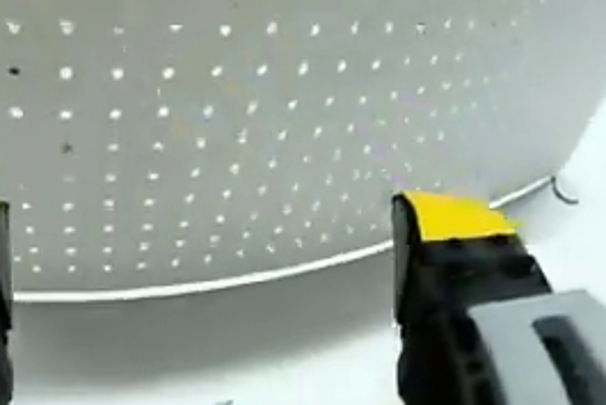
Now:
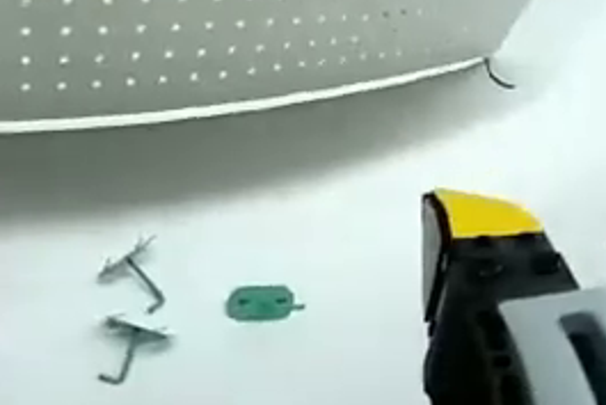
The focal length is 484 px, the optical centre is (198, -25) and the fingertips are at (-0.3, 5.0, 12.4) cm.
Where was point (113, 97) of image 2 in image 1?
[195, 258]
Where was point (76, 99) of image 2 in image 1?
[158, 261]
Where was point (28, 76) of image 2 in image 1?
[111, 242]
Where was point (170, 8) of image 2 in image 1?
[252, 174]
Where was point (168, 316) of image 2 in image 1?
out of view
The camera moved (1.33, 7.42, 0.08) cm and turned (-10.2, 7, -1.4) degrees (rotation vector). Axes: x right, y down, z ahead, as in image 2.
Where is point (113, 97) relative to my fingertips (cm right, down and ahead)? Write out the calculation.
Match in image 1: (195, 258)
Lens distortion: too large to triangulate
Estimated depth ≈ 35.8 cm
Right of the camera ≈ -6.5 cm
Down from the camera ≈ 9.3 cm
Offset = (right, down, depth) − fingertips = (-6.5, 9.3, 35.8) − (-0.3, 5.0, 12.4) = (-6.2, 4.3, 23.4) cm
Would closing now pinch that exact spot? no
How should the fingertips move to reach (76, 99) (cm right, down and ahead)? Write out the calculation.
Match in image 1: (158, 261)
Lens distortion: too large to triangulate
Estimated depth ≈ 34.7 cm
Right of the camera ≈ -9.1 cm
Down from the camera ≈ 9.3 cm
Offset = (right, down, depth) − fingertips = (-9.1, 9.3, 34.7) − (-0.3, 5.0, 12.4) = (-8.8, 4.3, 22.3) cm
Would closing now pinch that exact spot? no
